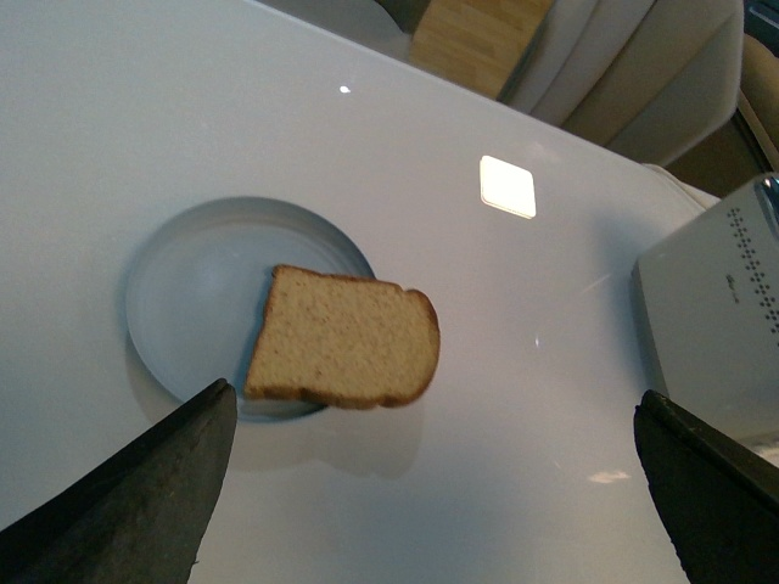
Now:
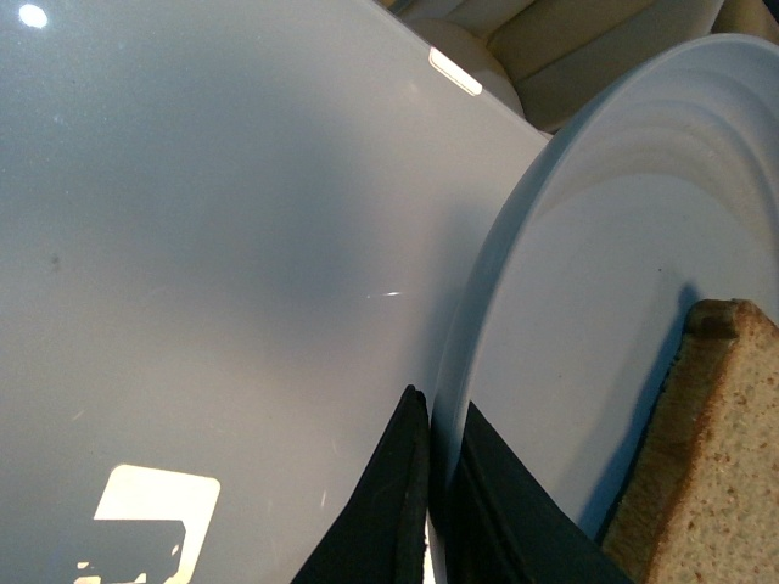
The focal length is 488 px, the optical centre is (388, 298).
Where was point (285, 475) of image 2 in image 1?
[556, 411]
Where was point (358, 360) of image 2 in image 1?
[577, 327]
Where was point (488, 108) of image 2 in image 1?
[598, 154]
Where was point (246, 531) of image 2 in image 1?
[543, 453]
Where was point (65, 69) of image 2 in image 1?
[351, 164]
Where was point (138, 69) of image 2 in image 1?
[386, 159]
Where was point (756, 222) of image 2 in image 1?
out of view
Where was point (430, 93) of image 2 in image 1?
[555, 149]
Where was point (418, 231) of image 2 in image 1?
[584, 236]
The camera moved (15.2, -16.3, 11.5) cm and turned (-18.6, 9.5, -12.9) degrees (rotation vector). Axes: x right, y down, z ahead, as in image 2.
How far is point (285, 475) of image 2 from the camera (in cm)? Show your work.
Match in image 1: (556, 411)
Lens distortion: small
Corrected for the turn = (556, 411) rotated by (18.6, -9.5, 12.9) degrees = (456, 274)
Parallax in y = 274 − 475 = -201 px
Pixels from centre = 274 − 298 = -24 px
Depth = (focal length × move down − pixels from centre × move ahead) / parallax = (488 × (-16.3) − (-24) × 11.5) / (-201) = (-7954.4 − (-276)) / (-201) = -7678.4 / (-201) = 38.2 cm
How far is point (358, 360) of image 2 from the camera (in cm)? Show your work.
Match in image 1: (577, 327)
Lens distortion: small
Corrected for the turn = (577, 327) rotated by (18.6, -9.5, 12.9) degrees = (499, 201)
Parallax in y = 201 − 360 = -159 px
Pixels from centre = 201 − 298 = -97 px
Depth = (focal length × move down − pixels from centre × move ahead) / parallax = (488 × (-16.3) − (-97) × 11.5) / (-159) = (-7954.4 − (-1115.5)) / (-159) = -6838.9 / (-159) = 43.0 cm
